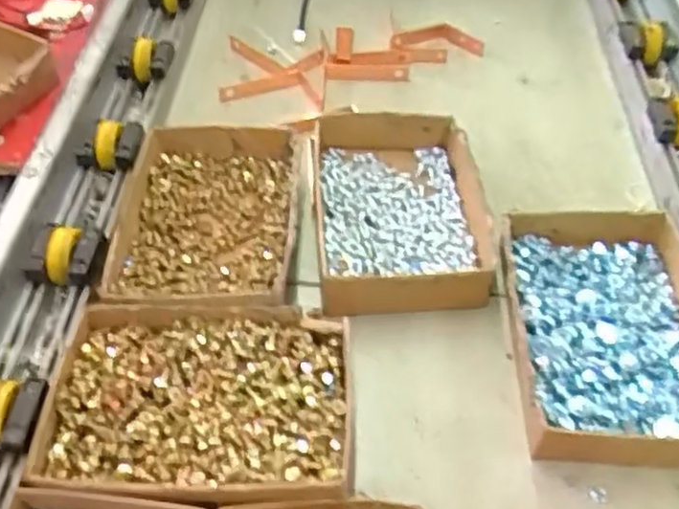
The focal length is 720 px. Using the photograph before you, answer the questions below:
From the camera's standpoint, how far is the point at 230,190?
2.283 feet

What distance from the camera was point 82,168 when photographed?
0.686m

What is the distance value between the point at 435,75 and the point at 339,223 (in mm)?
274

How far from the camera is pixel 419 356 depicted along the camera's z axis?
609mm

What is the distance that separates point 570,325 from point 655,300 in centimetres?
8.6

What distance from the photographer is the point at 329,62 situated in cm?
86.0

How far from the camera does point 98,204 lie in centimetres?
67.5

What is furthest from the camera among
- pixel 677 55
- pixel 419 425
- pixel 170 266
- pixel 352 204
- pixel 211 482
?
pixel 677 55

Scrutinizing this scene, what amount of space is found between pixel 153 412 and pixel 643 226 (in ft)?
1.445

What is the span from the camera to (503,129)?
0.784m

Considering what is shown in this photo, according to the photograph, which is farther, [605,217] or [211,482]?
[605,217]

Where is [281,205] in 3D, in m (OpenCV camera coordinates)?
(-0.055, -0.046, 0.675)

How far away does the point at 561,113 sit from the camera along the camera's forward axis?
0.799m

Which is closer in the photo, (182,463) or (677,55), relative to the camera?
(182,463)

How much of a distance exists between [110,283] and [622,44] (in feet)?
2.081

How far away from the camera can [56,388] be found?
52.3 centimetres

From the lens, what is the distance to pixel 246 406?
521 millimetres

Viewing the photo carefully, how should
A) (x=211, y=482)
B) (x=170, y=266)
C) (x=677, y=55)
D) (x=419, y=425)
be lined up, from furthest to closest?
(x=677, y=55)
(x=170, y=266)
(x=419, y=425)
(x=211, y=482)

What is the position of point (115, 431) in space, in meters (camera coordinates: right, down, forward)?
(-0.158, 0.125, 0.509)

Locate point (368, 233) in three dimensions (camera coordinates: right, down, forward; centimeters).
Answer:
(2.6, -1.9, 66.5)

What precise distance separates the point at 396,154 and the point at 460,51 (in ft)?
0.725

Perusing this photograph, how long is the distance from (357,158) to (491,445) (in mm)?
322
